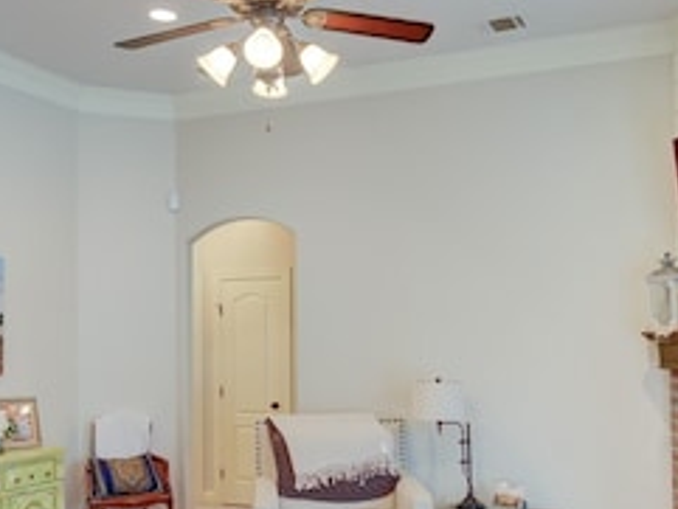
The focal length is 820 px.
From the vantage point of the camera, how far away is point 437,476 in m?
4.98

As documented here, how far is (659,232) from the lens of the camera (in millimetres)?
4597

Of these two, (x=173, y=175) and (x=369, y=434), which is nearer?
(x=369, y=434)

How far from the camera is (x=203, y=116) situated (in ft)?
19.4

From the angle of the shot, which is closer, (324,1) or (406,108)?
(324,1)

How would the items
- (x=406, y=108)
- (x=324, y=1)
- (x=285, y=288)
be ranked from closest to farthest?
(x=324, y=1) → (x=406, y=108) → (x=285, y=288)

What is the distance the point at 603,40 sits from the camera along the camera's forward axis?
15.8ft

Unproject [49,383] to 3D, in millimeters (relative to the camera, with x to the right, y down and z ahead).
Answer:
(-1888, 859, 5323)

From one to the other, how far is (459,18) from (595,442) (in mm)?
2506

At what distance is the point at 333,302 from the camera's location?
5.48m

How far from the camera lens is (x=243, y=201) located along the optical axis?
578cm

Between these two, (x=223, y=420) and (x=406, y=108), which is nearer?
(x=406, y=108)

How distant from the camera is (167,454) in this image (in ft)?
18.7

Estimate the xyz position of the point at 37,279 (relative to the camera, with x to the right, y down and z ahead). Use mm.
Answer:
(-1944, 181, 5339)

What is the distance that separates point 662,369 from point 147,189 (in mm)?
3620

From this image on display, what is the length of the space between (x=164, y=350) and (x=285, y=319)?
4.81 feet

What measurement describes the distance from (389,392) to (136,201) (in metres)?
2.25

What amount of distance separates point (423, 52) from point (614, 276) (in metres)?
1.79

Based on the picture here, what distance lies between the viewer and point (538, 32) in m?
4.80

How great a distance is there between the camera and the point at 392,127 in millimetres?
5391

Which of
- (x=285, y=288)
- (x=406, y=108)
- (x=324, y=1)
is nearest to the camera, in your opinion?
(x=324, y=1)

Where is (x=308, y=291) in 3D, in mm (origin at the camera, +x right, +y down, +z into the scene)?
(-207, 264, 5556)

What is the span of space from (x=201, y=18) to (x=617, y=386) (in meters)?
3.07
